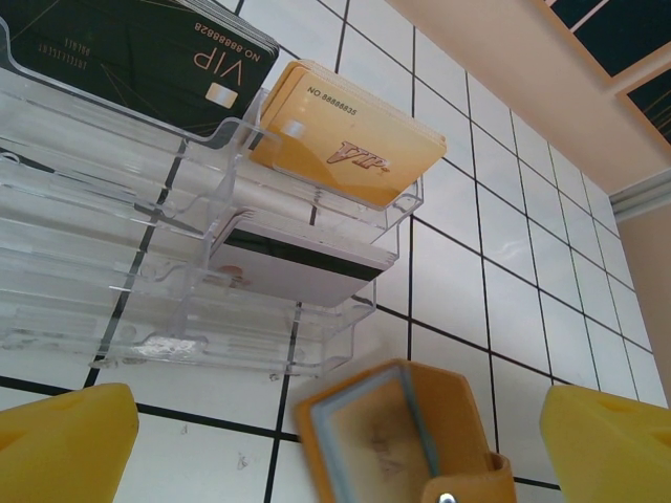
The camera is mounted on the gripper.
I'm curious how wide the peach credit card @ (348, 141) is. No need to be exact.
roughly 5 cm
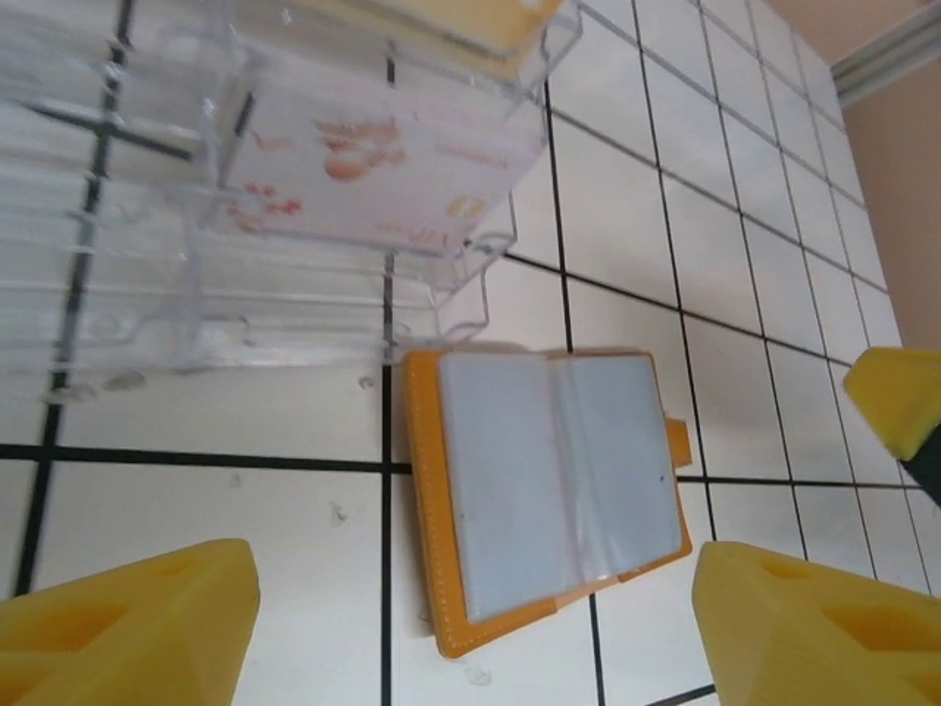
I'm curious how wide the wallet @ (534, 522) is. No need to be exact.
roughly 10 cm
